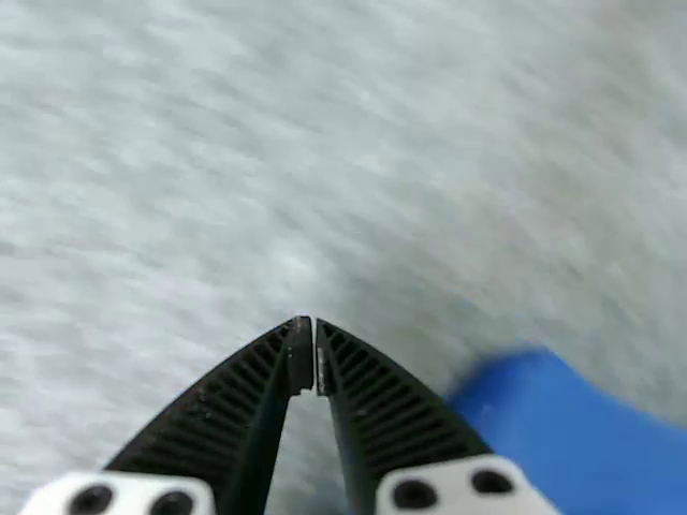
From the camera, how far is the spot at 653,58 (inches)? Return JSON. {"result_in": 5.1}
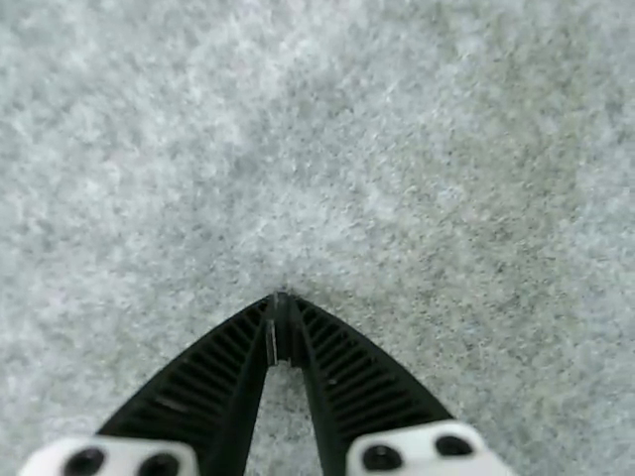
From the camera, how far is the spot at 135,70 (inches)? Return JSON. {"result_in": 3.9}
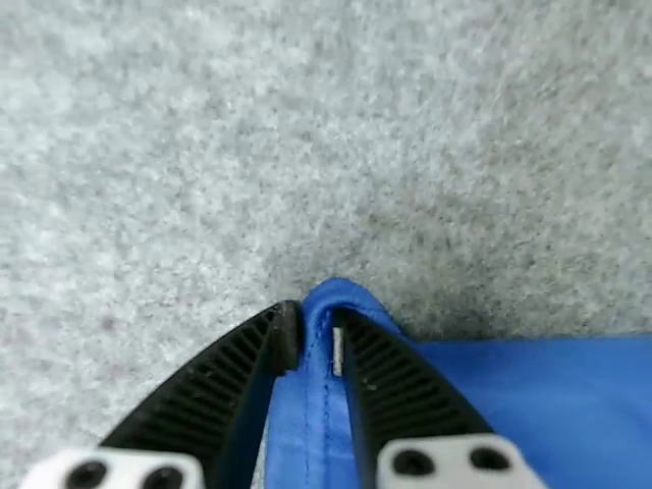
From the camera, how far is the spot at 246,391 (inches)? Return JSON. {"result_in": 3.7}
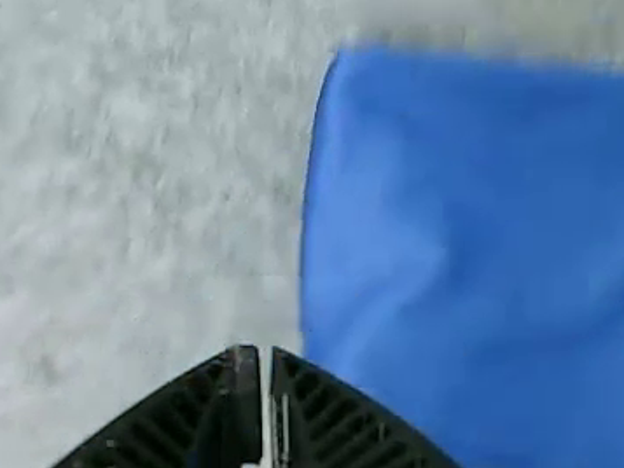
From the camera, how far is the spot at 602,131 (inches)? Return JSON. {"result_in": 9.8}
